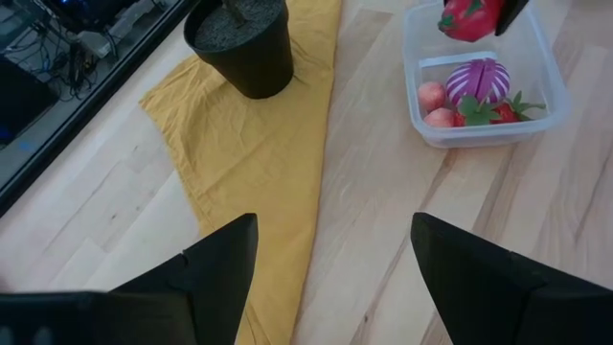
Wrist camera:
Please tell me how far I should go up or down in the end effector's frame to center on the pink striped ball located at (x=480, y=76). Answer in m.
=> In gripper coordinates, the vertical correction needed to align with the pink striped ball located at (x=480, y=76) is 0.044 m up.
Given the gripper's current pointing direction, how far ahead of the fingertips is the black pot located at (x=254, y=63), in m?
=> About 0.261 m.
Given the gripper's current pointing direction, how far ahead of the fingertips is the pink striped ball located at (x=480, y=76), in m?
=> About 0.203 m.
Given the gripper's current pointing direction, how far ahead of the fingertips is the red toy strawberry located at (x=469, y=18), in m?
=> About 0.197 m.
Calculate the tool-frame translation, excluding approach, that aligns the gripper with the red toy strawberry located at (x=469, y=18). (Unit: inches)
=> Move the gripper 5.0 in right and 3.6 in up.
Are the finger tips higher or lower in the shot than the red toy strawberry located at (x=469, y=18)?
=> The finger tips are lower in the shot.
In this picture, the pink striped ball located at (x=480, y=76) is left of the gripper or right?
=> The answer is right.
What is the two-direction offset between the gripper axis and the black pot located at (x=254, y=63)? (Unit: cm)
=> To line the gripper up with the black pot located at (x=254, y=63) in its own frame, it should move 7.1 cm left and 5.5 cm up.
